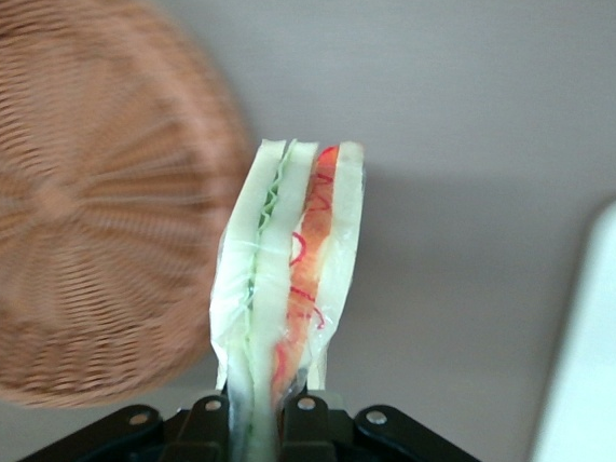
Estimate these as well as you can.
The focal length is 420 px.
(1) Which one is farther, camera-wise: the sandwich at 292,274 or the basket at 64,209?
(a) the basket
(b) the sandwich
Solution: a
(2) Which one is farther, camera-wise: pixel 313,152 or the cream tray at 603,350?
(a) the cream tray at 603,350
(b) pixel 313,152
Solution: a
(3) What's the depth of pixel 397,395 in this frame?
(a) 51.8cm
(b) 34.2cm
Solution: b
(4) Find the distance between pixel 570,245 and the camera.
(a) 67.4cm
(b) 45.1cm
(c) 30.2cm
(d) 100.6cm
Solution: c
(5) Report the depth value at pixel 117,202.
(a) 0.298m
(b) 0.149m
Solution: a
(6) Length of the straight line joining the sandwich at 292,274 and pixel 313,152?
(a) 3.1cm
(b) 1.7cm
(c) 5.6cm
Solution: c
